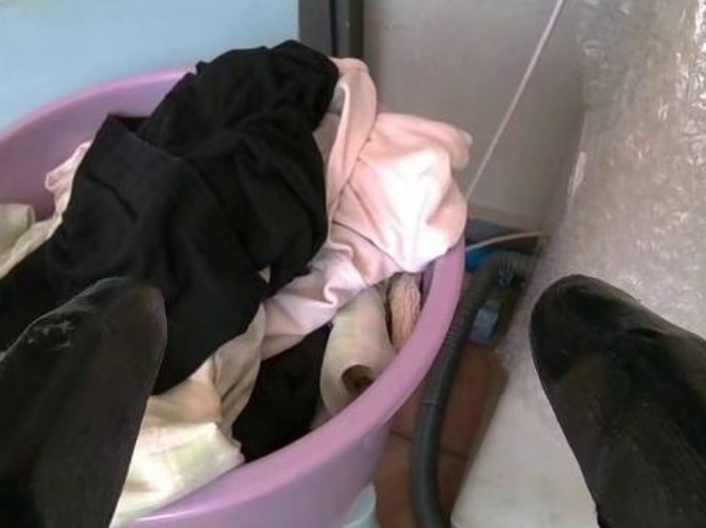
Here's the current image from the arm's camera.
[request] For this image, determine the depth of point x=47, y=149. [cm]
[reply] 41.5
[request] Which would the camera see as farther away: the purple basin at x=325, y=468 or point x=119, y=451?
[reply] purple basin at x=325, y=468
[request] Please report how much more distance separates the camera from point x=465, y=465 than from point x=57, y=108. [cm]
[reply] 43.5
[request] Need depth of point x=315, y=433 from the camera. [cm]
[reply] 25.0
